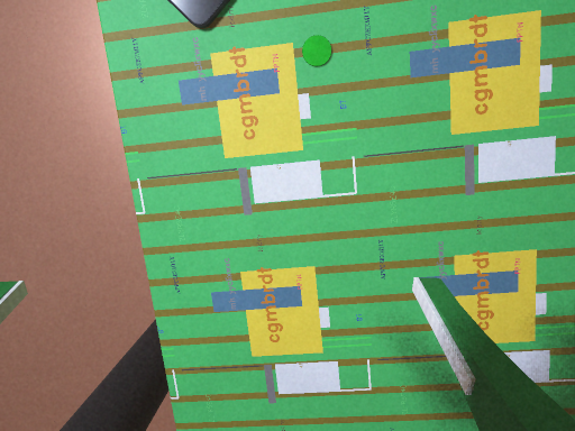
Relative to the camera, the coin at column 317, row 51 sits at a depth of 32.0 cm.
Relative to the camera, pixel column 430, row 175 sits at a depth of 33.6 cm.
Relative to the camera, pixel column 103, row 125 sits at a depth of 100.3 cm.
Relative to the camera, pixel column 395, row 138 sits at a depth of 33.2 cm.
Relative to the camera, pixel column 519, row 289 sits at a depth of 35.0 cm.
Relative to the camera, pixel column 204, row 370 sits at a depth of 39.1 cm.
